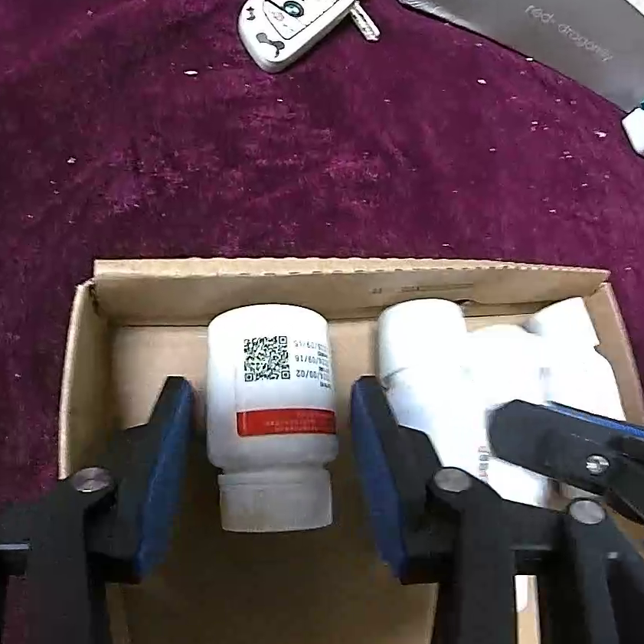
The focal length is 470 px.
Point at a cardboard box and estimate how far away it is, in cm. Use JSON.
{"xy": [341, 277], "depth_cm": 12.5}
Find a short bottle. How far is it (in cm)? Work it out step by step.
Location: (272, 406)
Endpoints: (206, 421), (335, 415)
Size in the image = √((335 - 206)² + (421 - 415)²) = 129 px
Physical size ≈ 3.1 cm
Distance from the camera = focal length · physical size / size in the image = 470 · 3.1 / 129 = 11.3 cm
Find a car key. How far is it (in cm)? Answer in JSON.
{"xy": [295, 17], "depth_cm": 20.3}
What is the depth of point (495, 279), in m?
0.146
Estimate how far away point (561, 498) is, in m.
0.125
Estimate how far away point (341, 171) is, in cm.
19.0
